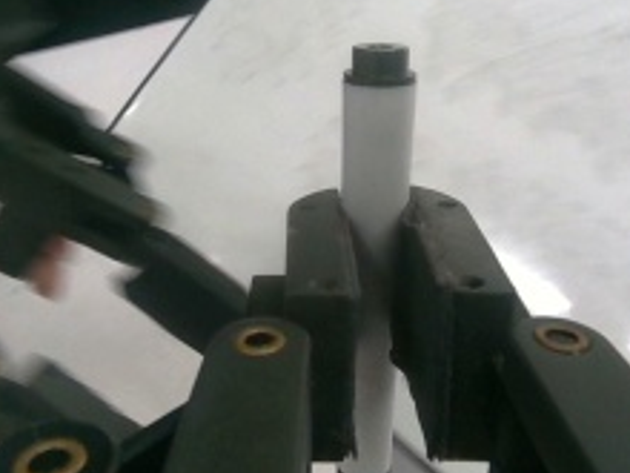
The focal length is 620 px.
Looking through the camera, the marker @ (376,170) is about 0.093 m away.
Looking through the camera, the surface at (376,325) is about 0.100 m away.
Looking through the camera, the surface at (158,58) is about 0.376 m away.
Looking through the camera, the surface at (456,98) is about 0.264 m away.
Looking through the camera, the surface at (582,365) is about 0.066 m away.
